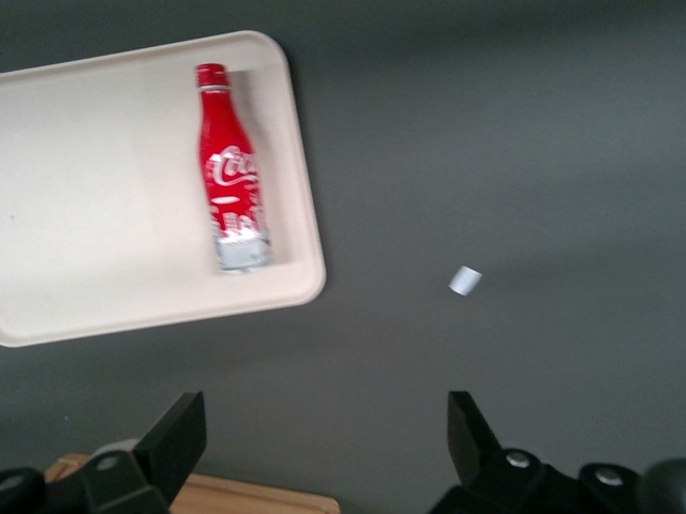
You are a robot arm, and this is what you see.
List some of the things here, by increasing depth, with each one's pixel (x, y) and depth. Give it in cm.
red Coca-Cola bottle: [227, 162], 36.6 cm
white plastic tray: [105, 227], 42.2 cm
small white paper piece: [465, 278], 44.0 cm

